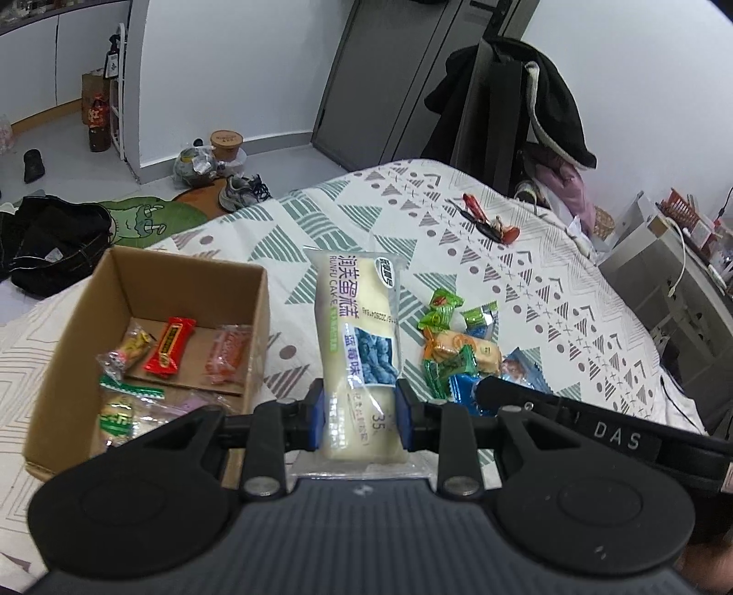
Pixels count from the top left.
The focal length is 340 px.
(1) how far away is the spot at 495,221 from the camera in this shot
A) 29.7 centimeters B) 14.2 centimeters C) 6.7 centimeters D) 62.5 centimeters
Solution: D
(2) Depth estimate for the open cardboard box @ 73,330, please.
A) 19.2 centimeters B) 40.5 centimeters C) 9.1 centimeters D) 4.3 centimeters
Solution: A
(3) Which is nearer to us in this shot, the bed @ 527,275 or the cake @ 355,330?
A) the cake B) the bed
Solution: A
